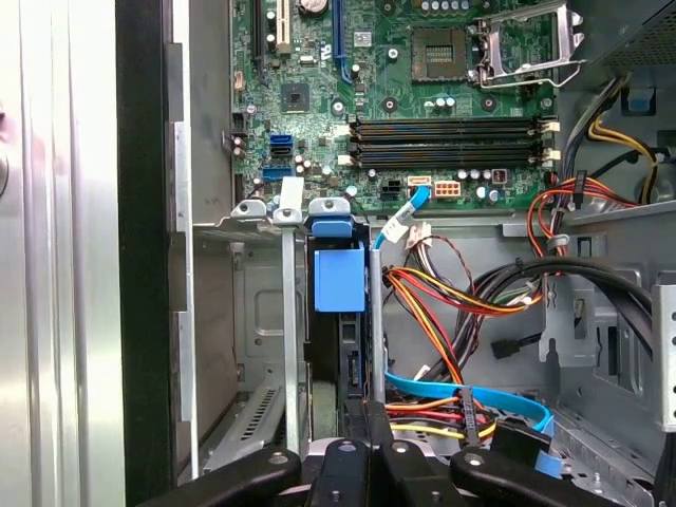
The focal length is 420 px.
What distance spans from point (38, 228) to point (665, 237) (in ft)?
1.423

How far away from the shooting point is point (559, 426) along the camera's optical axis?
25.6 cm

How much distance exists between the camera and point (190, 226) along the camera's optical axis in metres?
0.169

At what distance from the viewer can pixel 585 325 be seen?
27.3 centimetres

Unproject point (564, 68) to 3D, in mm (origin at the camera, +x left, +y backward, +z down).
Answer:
(-162, -296, -137)

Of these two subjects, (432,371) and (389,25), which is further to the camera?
(389,25)

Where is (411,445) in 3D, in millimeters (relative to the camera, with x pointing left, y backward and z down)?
(-20, -116, 52)

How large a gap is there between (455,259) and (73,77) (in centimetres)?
34.4

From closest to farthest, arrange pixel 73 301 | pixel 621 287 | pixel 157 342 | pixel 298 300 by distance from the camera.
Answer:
pixel 157 342 → pixel 298 300 → pixel 621 287 → pixel 73 301

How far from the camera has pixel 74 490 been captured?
0.341 metres

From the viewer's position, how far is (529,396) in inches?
12.86

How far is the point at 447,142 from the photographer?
31.4 cm

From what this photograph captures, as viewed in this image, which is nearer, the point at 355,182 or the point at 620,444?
the point at 620,444

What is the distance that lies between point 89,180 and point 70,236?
0.160 ft

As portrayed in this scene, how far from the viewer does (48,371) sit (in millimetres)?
340

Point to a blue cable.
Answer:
[489,398]

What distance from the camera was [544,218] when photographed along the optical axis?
312 millimetres

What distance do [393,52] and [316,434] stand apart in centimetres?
27.4
